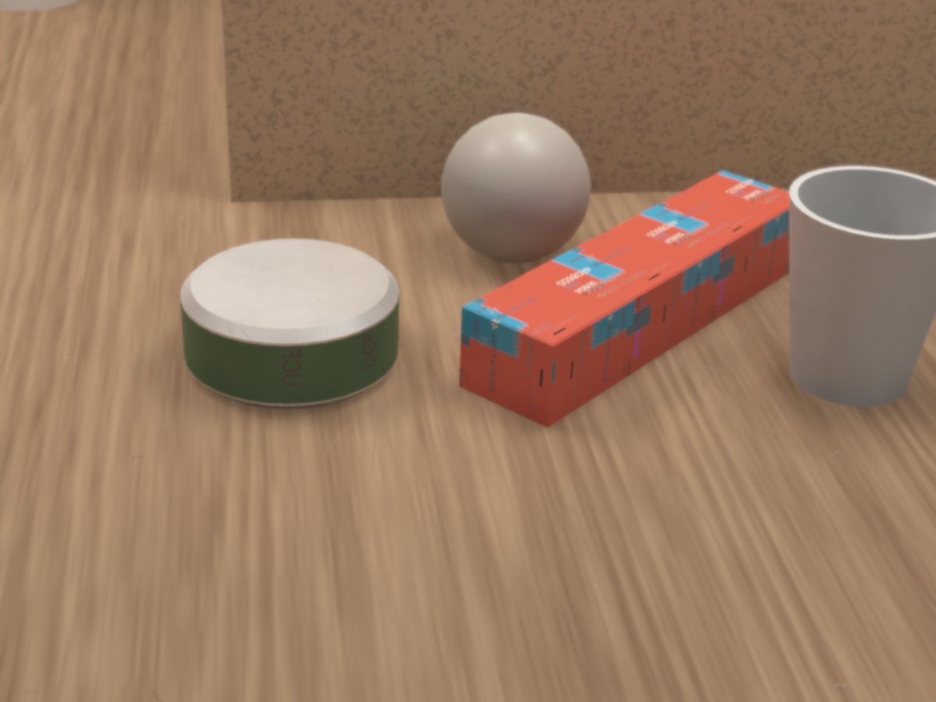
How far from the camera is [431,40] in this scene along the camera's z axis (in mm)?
730

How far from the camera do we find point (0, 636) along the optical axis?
1.561 ft

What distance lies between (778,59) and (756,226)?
0.428 ft

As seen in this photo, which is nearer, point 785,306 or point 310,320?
point 310,320

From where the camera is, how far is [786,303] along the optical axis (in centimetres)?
68.4

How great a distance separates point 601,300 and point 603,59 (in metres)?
0.188

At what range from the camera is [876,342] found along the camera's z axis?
0.591 metres

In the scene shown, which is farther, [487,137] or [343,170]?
[343,170]

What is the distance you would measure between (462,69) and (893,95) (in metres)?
0.217

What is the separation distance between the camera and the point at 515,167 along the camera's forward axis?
0.667m

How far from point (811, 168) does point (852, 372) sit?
0.707 feet

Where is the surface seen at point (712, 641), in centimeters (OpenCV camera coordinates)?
(7.6, 9.0, 48.4)

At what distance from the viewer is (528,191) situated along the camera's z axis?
0.667 metres

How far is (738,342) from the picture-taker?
0.652 meters

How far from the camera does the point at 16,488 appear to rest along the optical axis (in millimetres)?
544

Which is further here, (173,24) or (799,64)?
(173,24)

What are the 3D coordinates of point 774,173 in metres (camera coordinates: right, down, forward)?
(0.155, -0.089, 0.788)

